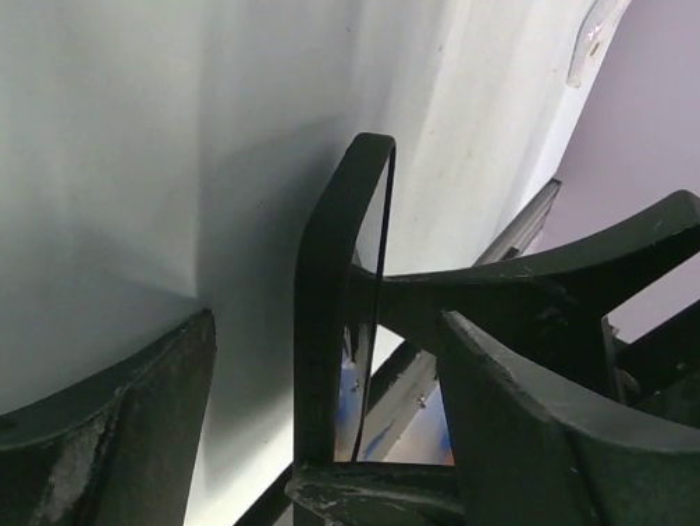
distance from camera to pixel (290, 311)?
1: 18.5 centimeters
2: 30.3 centimeters
=> 1
distance from camera to pixel (505, 487)?
1: 32.0 centimeters
2: 17.2 centimeters
3: 4.9 centimeters
4: 9.2 centimeters
=> 4
distance from camera to pixel (103, 7)?
1: 5.3 centimeters
2: 3.6 centimeters
3: 7.9 centimeters
4: 11.7 centimeters
=> 3
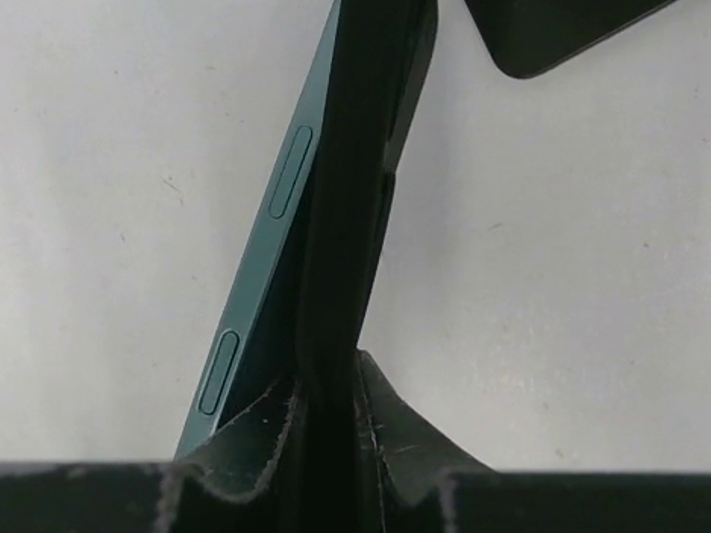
distance from camera to pixel (598, 47)?
1: 5.2 centimeters
2: 8.3 centimeters
3: 13.3 centimeters
4: 21.4 centimeters
=> 4
distance from camera to pixel (544, 46)?
1: 12.3 centimeters
2: 21.5 centimeters
=> 2
distance from camera to pixel (193, 309)?
1: 19.3 centimeters
2: 28.7 centimeters
=> 2
